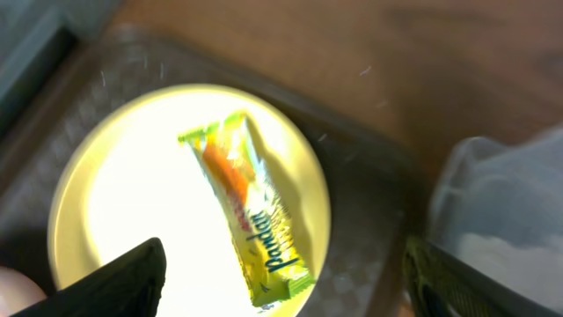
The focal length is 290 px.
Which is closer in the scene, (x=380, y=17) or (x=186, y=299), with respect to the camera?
(x=186, y=299)

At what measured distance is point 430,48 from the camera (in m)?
0.249

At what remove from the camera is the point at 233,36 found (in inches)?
9.82

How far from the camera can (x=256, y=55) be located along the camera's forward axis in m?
0.245

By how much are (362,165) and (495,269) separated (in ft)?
0.379

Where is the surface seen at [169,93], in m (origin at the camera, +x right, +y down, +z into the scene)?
(-0.081, -0.047, 0.211)

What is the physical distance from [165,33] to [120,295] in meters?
0.234

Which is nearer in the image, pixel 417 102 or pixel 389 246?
pixel 389 246

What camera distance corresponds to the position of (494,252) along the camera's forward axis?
20.2 cm

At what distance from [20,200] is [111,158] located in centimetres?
7.5

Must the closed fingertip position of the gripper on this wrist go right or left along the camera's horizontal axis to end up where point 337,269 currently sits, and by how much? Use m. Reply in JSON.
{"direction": "right", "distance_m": 0.042}

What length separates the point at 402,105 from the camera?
235mm

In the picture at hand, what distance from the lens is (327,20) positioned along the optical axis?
25.5cm

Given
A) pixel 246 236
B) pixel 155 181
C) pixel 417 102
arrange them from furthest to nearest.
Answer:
1. pixel 417 102
2. pixel 155 181
3. pixel 246 236

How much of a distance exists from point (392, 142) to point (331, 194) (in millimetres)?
65

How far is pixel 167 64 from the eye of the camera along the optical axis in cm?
23.9

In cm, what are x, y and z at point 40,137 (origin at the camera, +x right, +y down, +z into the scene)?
(-18.6, -1.5, 22.1)

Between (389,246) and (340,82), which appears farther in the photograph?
(340,82)

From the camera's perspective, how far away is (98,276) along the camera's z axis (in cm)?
7.0

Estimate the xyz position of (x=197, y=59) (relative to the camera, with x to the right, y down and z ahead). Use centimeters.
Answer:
(-6.9, -8.3, 24.1)

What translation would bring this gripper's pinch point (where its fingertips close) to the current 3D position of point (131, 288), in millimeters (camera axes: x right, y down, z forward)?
(-42, 2, -14)

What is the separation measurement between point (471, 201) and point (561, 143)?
0.091 meters

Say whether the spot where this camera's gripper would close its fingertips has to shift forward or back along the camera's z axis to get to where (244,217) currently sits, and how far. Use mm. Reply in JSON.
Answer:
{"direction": "forward", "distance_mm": 102}

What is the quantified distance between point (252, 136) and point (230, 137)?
0.051 ft

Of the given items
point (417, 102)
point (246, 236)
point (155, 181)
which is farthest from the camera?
point (417, 102)

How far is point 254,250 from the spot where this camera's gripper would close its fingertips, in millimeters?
97

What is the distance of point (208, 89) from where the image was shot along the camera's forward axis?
0.213 m
